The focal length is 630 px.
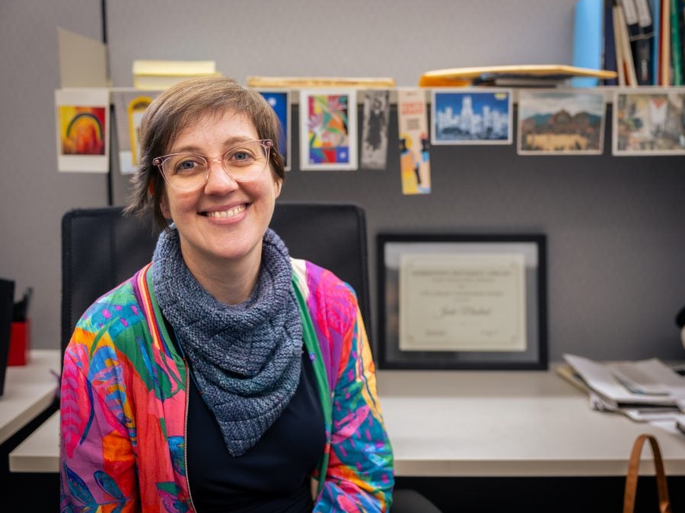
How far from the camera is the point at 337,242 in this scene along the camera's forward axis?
3.38ft

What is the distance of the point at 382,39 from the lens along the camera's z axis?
142cm

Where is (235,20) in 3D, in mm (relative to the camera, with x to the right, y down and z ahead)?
(-239, -528, 1411)

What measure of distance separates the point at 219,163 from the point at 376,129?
0.54m

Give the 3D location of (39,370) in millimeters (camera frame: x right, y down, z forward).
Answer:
(-651, 245, 1363)

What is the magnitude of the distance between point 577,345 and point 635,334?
14cm

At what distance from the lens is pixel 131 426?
2.67 feet

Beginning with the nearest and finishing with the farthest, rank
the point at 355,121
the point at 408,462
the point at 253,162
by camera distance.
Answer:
the point at 253,162 → the point at 408,462 → the point at 355,121

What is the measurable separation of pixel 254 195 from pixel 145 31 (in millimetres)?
792

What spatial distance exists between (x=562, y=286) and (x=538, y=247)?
0.12 metres

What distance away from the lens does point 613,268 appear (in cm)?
149

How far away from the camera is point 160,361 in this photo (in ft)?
2.66

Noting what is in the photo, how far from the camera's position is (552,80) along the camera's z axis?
1215 millimetres

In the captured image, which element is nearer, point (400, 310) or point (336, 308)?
point (336, 308)

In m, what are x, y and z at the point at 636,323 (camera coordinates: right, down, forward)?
(0.71, 0.16, 1.50)

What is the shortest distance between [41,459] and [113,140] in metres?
0.77

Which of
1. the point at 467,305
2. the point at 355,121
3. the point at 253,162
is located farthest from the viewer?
the point at 467,305

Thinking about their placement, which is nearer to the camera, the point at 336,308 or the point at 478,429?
the point at 336,308

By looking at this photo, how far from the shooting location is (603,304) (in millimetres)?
1499

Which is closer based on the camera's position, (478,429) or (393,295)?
(478,429)

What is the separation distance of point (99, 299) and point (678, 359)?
1.32 meters

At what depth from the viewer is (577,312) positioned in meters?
1.50

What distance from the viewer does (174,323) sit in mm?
816
